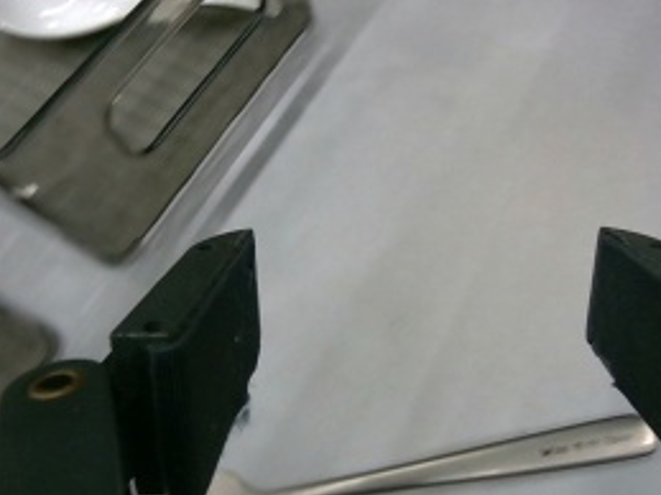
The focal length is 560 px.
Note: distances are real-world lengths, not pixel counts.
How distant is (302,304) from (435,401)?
5.9 centimetres

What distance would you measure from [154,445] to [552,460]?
0.14 m

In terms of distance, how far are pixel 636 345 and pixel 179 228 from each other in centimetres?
18.0

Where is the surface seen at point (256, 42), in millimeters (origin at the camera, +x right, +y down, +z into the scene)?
(-30, -85, 229)

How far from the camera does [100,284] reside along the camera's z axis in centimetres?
22.2

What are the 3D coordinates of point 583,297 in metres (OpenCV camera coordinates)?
(0.091, 0.018, 0.193)

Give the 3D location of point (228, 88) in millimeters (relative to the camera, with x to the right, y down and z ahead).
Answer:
(-41, -65, 227)

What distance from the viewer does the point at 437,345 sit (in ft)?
0.64

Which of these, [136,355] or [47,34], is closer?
[136,355]

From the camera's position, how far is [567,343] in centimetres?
18.7

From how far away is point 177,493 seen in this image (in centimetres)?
7.4

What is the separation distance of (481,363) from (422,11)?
16.7 centimetres

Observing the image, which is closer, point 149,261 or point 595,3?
point 149,261

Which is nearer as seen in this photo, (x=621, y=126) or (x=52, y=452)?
(x=52, y=452)

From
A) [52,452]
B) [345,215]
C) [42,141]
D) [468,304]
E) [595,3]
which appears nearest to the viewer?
[52,452]

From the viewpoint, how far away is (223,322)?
8.3 cm

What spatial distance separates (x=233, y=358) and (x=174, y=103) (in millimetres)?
189

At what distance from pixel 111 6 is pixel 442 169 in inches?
6.77

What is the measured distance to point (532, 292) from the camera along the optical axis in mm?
196

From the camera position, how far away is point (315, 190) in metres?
0.23

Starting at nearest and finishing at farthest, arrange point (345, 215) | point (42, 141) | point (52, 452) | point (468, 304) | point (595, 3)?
point (52, 452), point (42, 141), point (468, 304), point (345, 215), point (595, 3)

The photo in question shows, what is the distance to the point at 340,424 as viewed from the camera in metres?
0.19

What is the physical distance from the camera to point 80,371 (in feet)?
0.24
